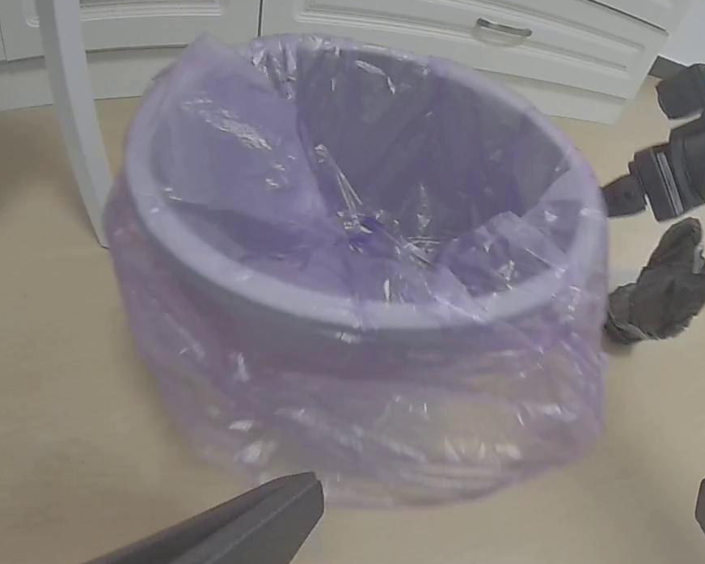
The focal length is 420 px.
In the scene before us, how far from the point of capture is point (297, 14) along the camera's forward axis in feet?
1.943

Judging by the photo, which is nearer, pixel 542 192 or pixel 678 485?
pixel 542 192

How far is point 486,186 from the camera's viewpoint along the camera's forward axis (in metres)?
0.269

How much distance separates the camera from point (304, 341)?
13.3 centimetres

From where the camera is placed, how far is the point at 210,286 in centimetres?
13.3

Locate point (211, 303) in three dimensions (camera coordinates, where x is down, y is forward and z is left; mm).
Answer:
(7, 140, 46)

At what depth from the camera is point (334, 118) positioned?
0.284 m

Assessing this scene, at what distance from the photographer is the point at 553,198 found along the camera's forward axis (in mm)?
205

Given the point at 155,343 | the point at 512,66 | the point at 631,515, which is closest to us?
the point at 155,343

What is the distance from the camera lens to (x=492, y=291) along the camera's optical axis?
0.437ft

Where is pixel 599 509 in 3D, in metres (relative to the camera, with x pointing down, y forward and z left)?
(0.206, 0.296, -0.201)

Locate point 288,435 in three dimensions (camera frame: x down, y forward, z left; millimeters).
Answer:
(59, 166, 27)

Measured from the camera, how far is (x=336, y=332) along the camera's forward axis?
0.127 meters

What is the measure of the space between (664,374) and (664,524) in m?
0.185

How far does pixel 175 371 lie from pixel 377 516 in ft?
0.687

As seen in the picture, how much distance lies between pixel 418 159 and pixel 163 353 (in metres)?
0.206

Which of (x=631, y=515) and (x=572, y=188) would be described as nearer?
(x=572, y=188)

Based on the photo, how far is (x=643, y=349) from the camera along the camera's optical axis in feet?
1.352

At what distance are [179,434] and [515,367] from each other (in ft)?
0.959

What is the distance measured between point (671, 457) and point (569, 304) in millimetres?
345

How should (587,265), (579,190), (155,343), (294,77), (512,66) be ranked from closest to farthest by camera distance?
(587,265) → (155,343) → (579,190) → (294,77) → (512,66)

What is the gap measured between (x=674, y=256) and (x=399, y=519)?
34.6 cm
